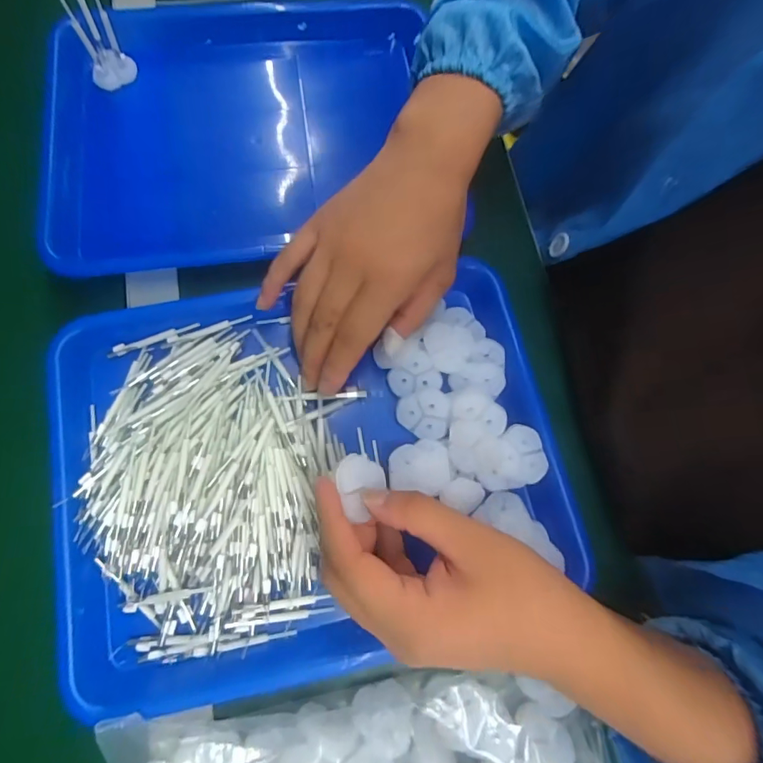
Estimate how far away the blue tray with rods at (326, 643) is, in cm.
30.9
